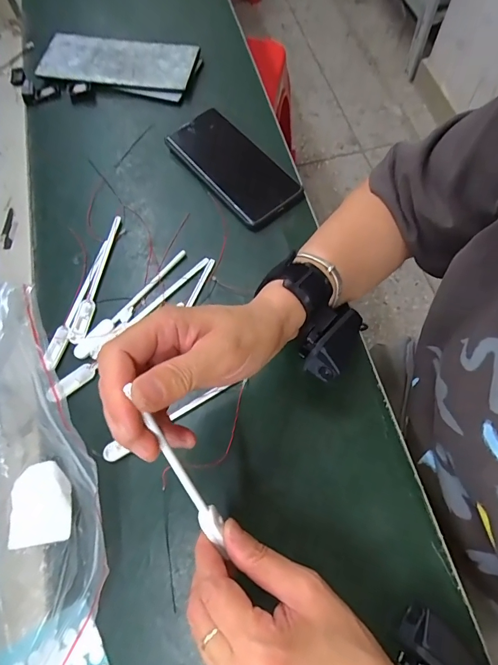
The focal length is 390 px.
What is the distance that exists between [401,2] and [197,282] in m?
1.89

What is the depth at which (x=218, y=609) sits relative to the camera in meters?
0.21

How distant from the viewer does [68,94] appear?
0.49 metres

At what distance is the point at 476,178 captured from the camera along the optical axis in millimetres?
264

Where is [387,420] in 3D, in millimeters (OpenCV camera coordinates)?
(118, 75, 332)

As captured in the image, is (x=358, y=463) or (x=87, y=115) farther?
(x=87, y=115)

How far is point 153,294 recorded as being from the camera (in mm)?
385

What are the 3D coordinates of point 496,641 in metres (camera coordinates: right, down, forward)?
(0.258, 0.323, 0.407)

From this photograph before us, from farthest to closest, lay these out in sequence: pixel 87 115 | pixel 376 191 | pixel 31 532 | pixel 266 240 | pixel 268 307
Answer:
1. pixel 87 115
2. pixel 266 240
3. pixel 376 191
4. pixel 31 532
5. pixel 268 307

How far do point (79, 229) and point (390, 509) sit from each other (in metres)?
0.40

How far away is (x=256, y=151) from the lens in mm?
434

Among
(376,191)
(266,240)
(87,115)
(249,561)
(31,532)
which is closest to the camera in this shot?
(249,561)

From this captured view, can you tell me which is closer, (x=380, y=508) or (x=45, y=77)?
(x=380, y=508)

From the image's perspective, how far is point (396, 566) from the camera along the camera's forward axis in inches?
11.52

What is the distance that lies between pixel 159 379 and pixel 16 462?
0.704ft

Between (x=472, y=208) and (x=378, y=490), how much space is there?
226mm

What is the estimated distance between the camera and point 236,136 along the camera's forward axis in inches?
17.55

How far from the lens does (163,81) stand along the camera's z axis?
485 mm

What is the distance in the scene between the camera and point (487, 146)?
0.25 m

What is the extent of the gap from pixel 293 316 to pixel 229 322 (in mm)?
64

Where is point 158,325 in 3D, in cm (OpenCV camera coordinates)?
(-5.1, -0.4, 22.0)

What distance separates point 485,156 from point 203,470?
0.997ft

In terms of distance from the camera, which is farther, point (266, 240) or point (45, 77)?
point (45, 77)
